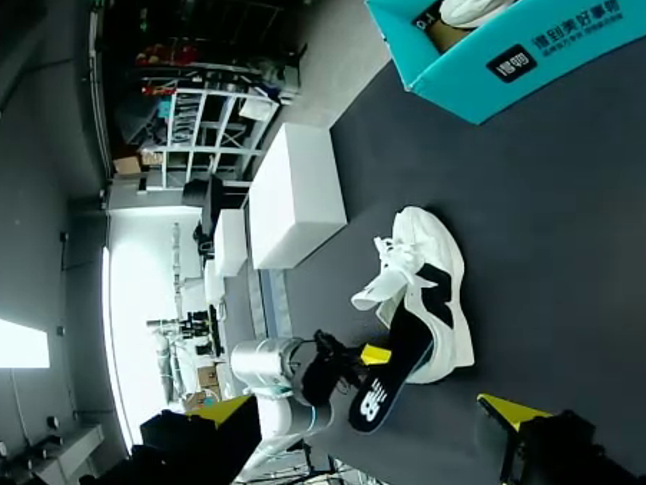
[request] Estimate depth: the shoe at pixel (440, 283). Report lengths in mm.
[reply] 425
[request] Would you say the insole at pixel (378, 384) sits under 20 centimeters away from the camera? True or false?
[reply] false
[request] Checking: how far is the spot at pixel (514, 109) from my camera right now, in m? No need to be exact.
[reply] 0.35
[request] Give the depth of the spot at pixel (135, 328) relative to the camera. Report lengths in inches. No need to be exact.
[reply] 156
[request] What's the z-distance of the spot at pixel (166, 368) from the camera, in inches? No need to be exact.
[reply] 58
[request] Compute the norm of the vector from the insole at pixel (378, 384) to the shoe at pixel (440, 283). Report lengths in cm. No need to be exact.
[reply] 18
